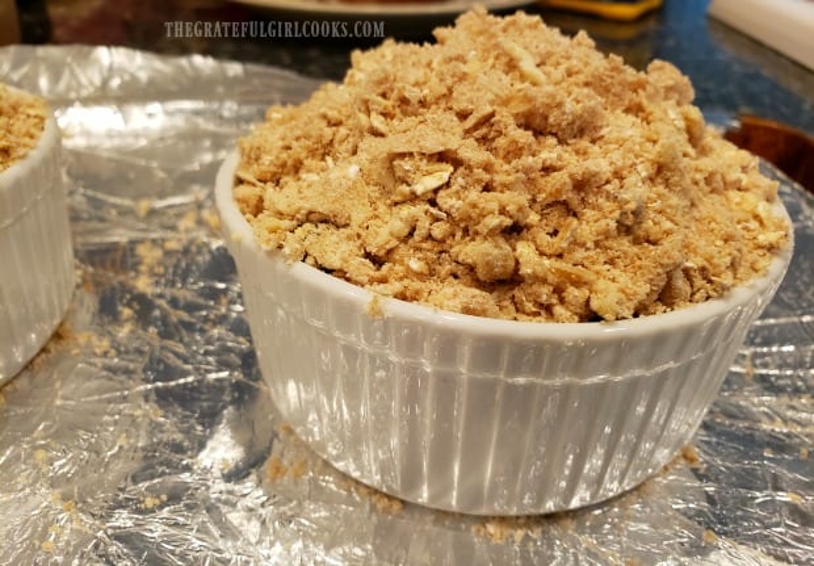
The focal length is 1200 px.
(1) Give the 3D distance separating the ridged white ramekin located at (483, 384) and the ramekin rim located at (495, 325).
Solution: roughly 1.3 centimeters
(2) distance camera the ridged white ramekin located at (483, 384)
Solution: roughly 20.2 centimeters
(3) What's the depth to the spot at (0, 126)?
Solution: roughly 24.6 centimeters
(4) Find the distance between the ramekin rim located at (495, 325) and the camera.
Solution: roughly 19.4 centimeters
